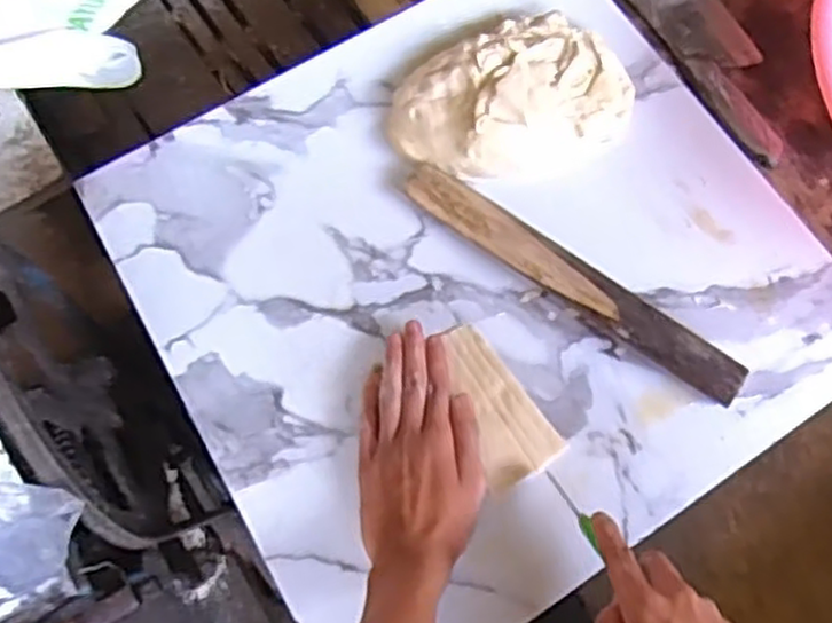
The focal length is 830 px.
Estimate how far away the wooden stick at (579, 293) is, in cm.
65.5
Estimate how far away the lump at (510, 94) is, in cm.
71.2
